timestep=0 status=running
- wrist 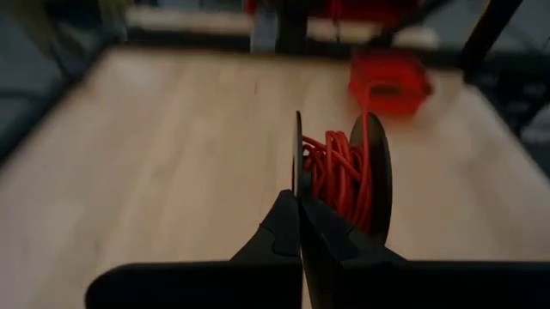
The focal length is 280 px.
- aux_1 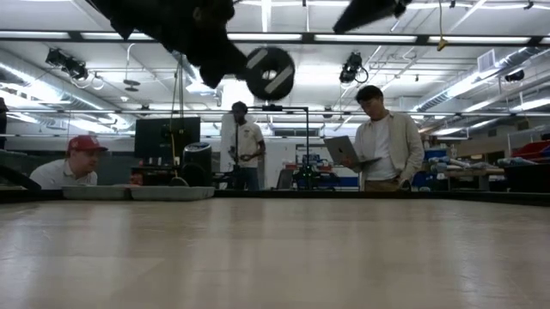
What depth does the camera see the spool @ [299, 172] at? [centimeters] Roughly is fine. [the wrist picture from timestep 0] 11 cm
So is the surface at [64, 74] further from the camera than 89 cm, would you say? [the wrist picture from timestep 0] Nope
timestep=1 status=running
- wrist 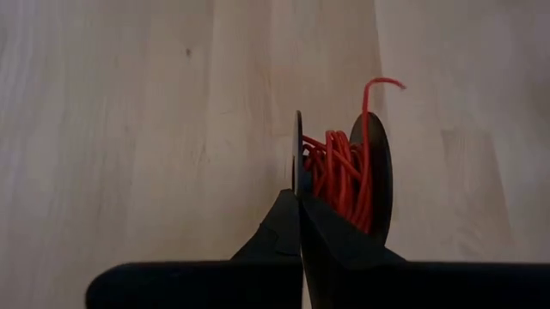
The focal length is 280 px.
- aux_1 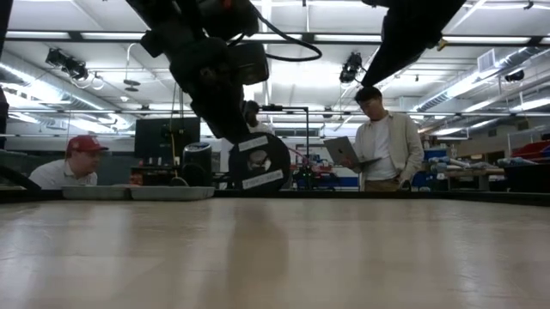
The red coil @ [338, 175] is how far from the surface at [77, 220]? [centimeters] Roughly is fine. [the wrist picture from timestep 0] 32 cm
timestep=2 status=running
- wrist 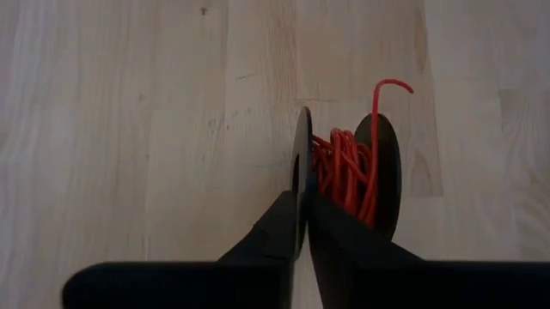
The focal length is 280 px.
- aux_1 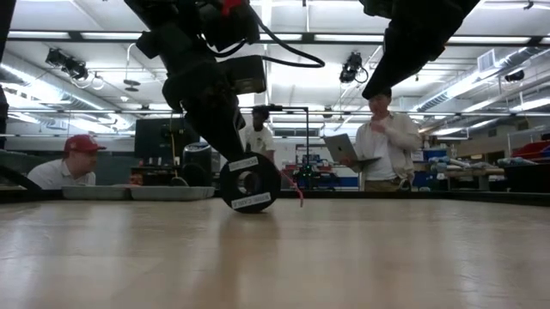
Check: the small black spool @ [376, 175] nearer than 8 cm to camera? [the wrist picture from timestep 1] Nope
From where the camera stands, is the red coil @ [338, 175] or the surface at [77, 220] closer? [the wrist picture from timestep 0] The red coil @ [338, 175]
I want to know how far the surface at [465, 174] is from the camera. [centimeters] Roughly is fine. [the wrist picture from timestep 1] 21 cm
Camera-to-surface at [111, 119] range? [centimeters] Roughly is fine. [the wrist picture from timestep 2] 17 cm
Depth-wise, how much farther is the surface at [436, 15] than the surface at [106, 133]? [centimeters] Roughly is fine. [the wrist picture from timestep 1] 6 cm
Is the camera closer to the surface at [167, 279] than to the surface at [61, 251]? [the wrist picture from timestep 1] Yep
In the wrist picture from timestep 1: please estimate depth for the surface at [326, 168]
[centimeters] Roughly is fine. 12 cm
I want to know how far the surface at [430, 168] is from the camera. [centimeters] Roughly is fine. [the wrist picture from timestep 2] 17 cm
